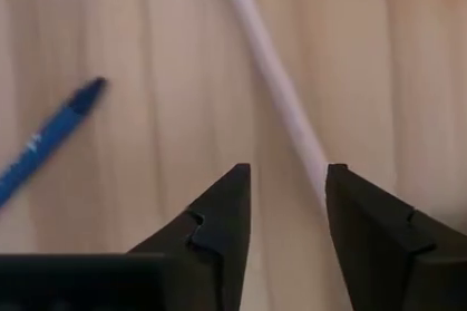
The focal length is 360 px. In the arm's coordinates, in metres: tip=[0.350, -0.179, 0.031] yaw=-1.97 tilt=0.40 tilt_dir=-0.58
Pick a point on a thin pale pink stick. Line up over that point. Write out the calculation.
Thin pale pink stick: pixel (307, 143)
Spot straight below the gripper: (278, 166)
Offset right in the picture ≈ 0.012 m
Offset up in the picture ≈ 0.010 m
Picture right, in the arm's axes = (cos(yaw), sin(yaw)) = (cos(-1.97), sin(-1.97)) = (-0.389, -0.921)
Picture up, in the arm's axes = (-sin(yaw), cos(yaw)) = (0.921, -0.389)
Move = offset right * picture right + offset up * picture up = 0.012 * (-0.389, -0.921) + 0.010 * (0.921, -0.389) = (0.005, -0.015) m
Target = tip + move = (0.350, -0.179) + (0.005, -0.015) = (0.355, -0.194) m
Length of the move = sqrt(0.005^2 + (-0.015)^2) = 0.016 m
Lined up before the move (within 0.02 m)? 0.016 < 0.02, so yes
